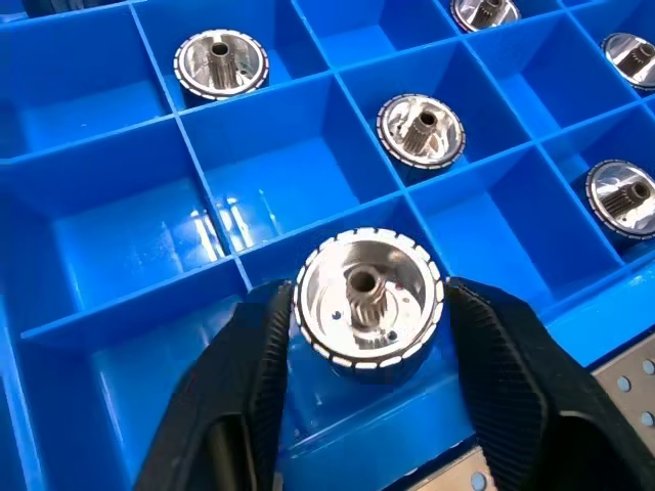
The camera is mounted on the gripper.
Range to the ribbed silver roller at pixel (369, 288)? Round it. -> roughly 0.10m
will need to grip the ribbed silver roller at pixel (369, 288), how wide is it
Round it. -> roughly 0.04m
